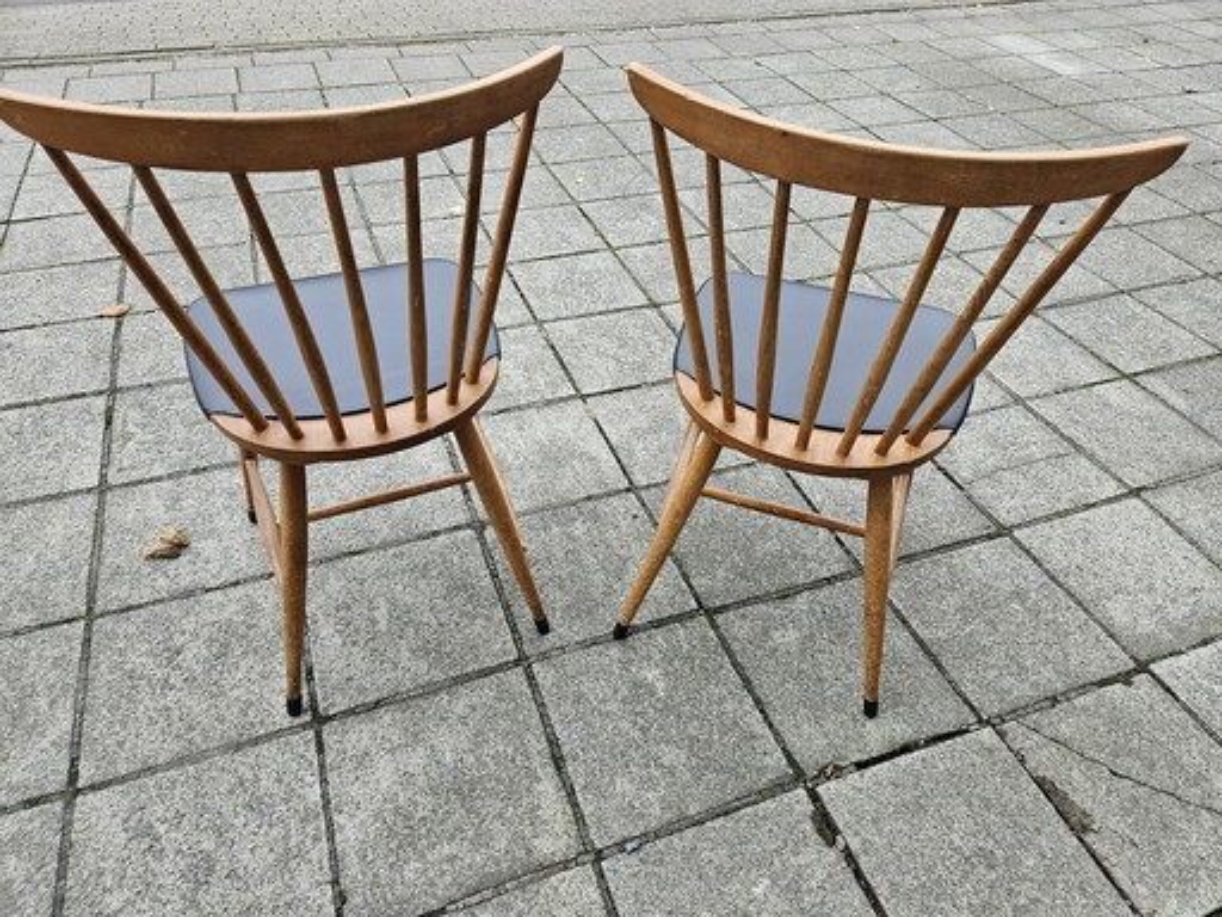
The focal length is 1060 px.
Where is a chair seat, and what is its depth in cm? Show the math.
Position in the image: (335, 340)
Edge pixels: (187, 364), (495, 328)
Apparent size = sqrt((495 - 187)**2 + (364 - 328)**2) = 310 px
True size ~ 40.4 cm
Depth = focal length * true size / apparent size = 1060 * 40.4 / 310 = 138.1 cm
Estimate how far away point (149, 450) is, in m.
1.805
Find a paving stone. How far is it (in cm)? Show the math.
Position in the image: (657, 729)
Edge pixels: (545, 693), (786, 772)
Apparent size = sqrt((786 - 545)**2 + (772 - 693)**2) = 254 px
True size ~ 33.5 cm
Depth = focal length * true size / apparent size = 1060 * 33.5 / 254 = 139.8 cm
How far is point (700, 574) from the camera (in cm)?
162.4
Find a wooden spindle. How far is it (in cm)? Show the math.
Position in the image: (156, 290)
Edge pixels: (48, 146), (263, 428)
Apparent size = sqrt((263 - 48)**2 + (428 - 146)**2) = 355 px
True size ~ 35.6 cm
Depth = focal length * true size / apparent size = 1060 * 35.6 / 355 = 106.3 cm
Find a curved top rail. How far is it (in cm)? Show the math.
Position in the image: (896, 161)
Edge pixels: (633, 94), (1163, 170)
Apparent size = sqrt((1163 - 633)**2 + (170 - 94)**2) = 535 px
True size ~ 48.5 cm
Depth = focal length * true size / apparent size = 1060 * 48.5 / 535 = 96.1 cm
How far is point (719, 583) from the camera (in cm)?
160.8
